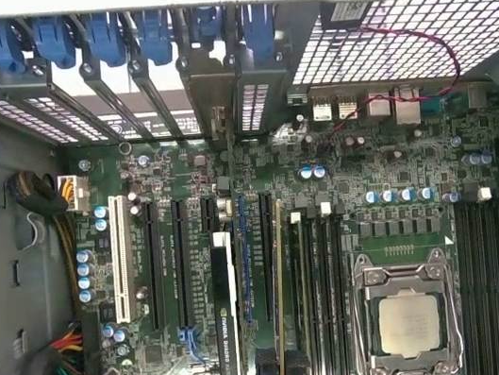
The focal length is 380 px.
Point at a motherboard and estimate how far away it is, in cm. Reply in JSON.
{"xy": [336, 264], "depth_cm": 26.9}
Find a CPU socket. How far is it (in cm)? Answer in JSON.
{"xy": [405, 320], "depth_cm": 26.6}
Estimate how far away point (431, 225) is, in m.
0.268
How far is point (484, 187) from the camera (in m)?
0.275
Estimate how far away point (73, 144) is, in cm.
25.8
